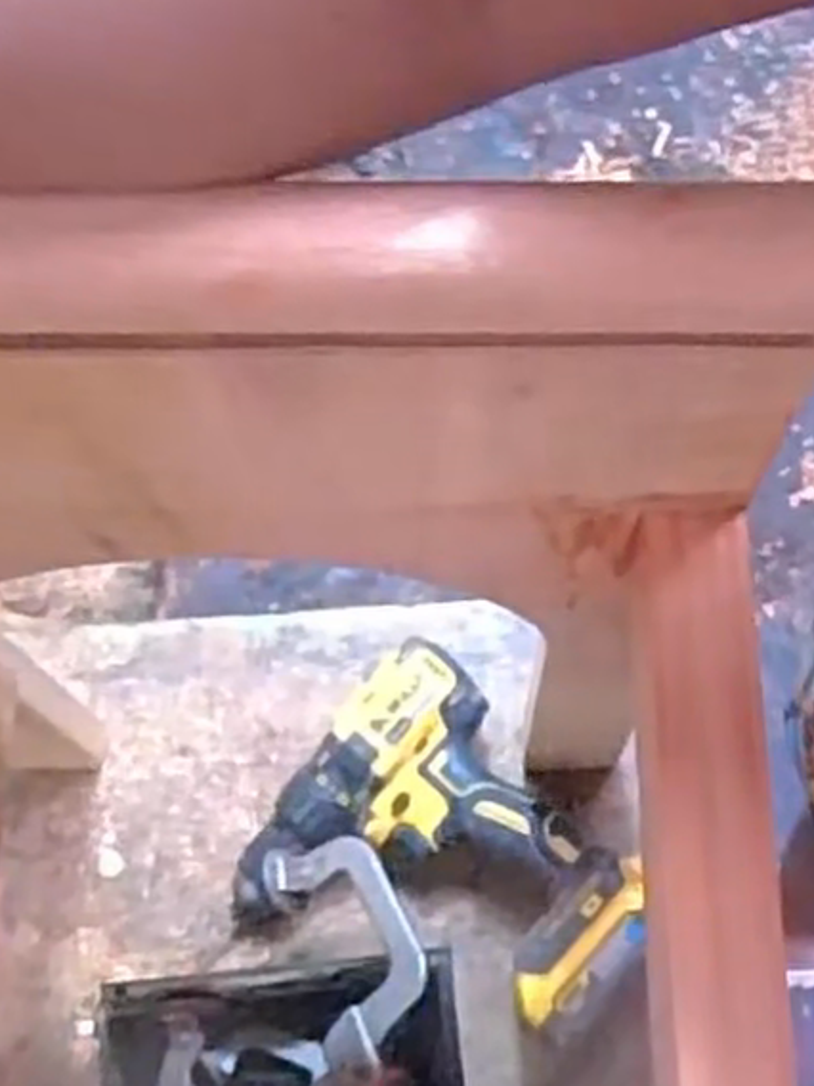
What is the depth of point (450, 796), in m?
0.73
